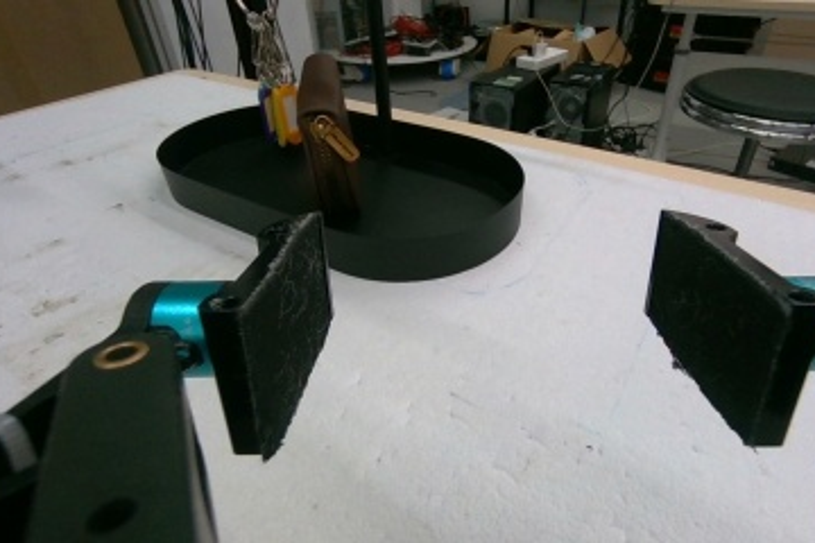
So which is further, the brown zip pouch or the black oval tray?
the black oval tray
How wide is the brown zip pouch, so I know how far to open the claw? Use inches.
about 1.0 inches
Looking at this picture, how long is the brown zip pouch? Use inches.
about 4.4 inches
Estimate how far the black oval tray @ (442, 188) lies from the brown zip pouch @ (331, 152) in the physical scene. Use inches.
about 4.1 inches
